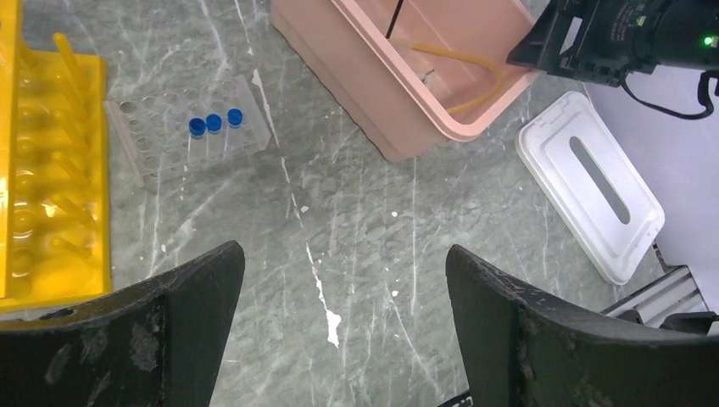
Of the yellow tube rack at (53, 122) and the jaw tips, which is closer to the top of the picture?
The yellow tube rack at (53, 122).
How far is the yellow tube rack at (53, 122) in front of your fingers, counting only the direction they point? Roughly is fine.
Approximately 0.18 m.
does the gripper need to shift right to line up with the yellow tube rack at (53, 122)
no
